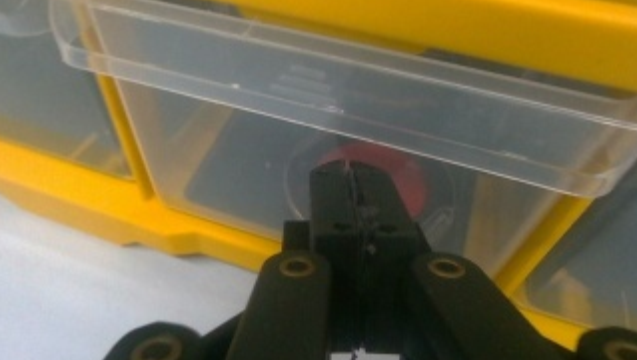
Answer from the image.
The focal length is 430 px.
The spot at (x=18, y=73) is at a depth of 5 inches.
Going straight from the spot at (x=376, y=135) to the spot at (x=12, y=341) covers 6 inches.
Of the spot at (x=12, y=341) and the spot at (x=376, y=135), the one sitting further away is the spot at (x=12, y=341).
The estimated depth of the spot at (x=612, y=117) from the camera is 3 inches.
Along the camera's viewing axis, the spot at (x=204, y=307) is 6 inches out.
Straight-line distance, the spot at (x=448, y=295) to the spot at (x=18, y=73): 5 inches.
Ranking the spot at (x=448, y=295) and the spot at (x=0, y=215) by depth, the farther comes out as the spot at (x=0, y=215).
